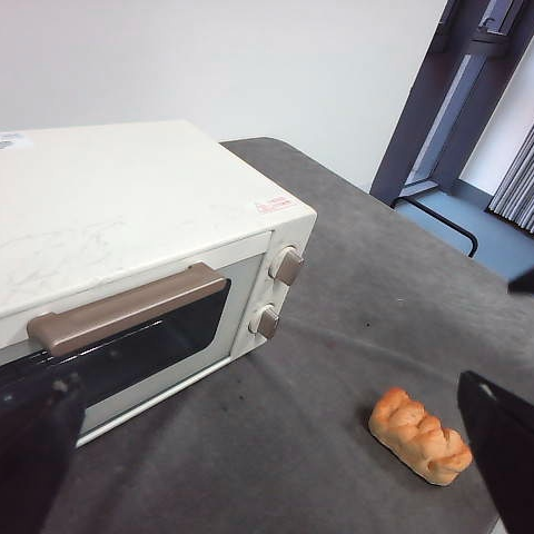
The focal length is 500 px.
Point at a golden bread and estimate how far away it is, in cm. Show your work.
Pixel: (419, 435)
Edges: (401, 461), (435, 417)
Size in pixels = √((435 − 401)² + (461 − 417)²) = 56 px
Real size ≈ 5.8 cm
Distance = focal length × real size ÷ size in pixels = 500 × 5.8 ÷ 56 = 51.8 cm
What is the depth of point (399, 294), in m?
0.804
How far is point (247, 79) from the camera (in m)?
1.022
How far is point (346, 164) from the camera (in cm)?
158.6
